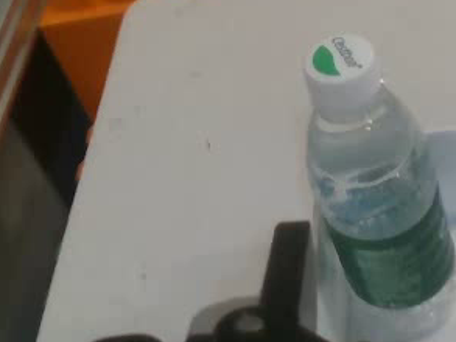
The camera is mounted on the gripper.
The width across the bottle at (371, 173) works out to 5.8cm.
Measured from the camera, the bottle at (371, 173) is 42.4cm away.
